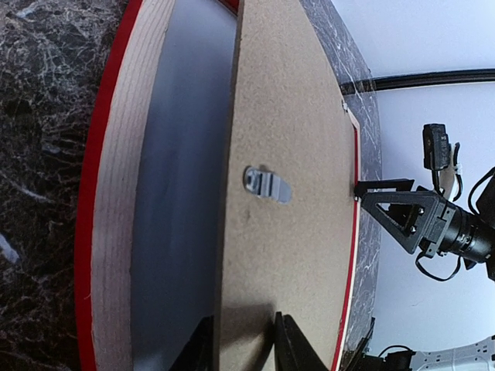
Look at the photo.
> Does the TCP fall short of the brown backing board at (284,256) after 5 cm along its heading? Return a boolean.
False
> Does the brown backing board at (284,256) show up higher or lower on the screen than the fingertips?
In the frame, the brown backing board at (284,256) appears higher than the fingertips.
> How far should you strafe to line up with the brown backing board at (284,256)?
From here, 1.6 cm right.
